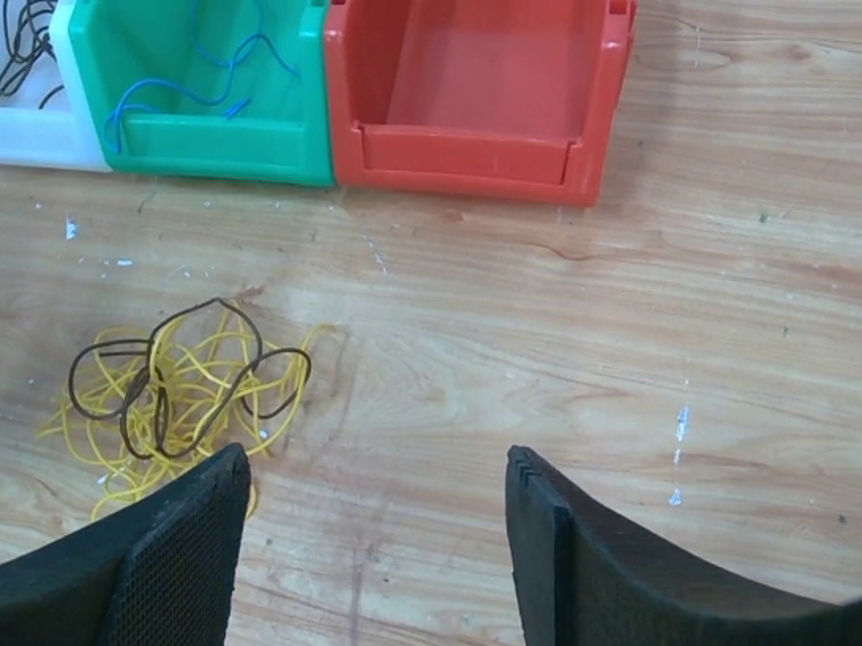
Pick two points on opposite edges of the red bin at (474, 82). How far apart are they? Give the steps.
Actual size ~ 11.9 cm
Edge pixels: (330, 102), (616, 102)
Size in pixels = 616 - 330 = 286 px
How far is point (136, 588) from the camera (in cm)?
8.4
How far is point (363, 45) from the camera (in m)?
0.30
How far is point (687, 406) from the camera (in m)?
0.29
